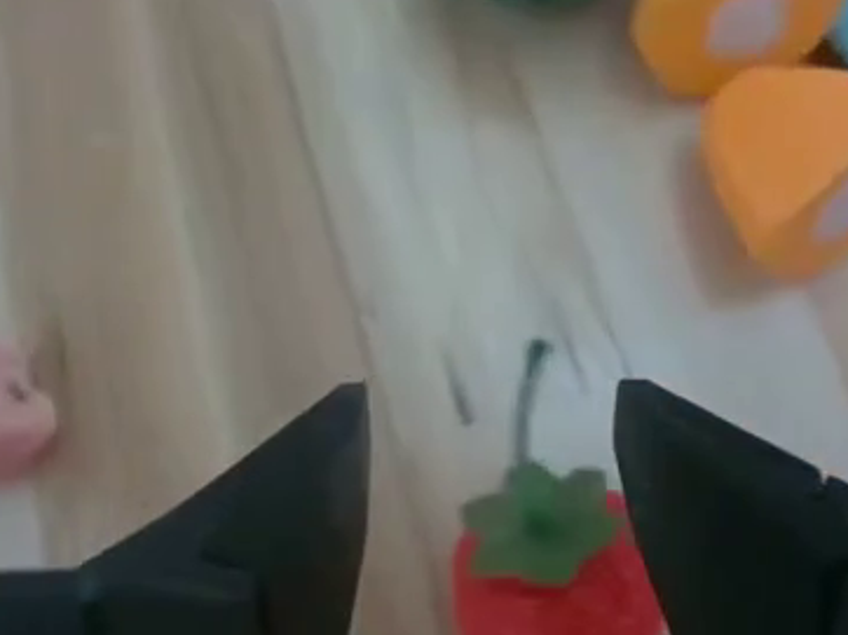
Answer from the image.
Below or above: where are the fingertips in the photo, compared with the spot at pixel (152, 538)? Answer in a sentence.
In the photo, the fingertips are above the spot at pixel (152, 538).
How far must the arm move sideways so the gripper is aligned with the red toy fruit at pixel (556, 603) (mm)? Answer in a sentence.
The horizontal offset in the image from the tool tip to the red toy fruit at pixel (556, 603) is 11mm right.
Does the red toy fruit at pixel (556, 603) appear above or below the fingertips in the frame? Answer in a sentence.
The red toy fruit at pixel (556, 603) appears below the fingertips in the frame.
